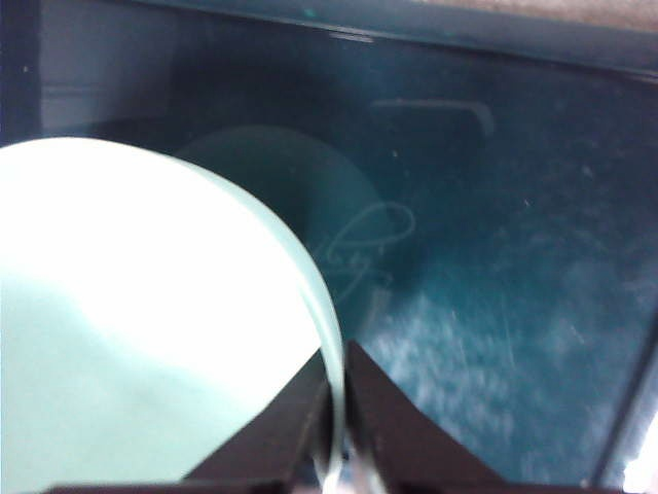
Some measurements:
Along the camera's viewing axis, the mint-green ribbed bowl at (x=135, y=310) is 14.8 cm out.
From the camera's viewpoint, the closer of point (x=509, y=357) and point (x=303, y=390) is point (x=303, y=390).
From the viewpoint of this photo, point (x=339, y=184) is 14.1 cm away.
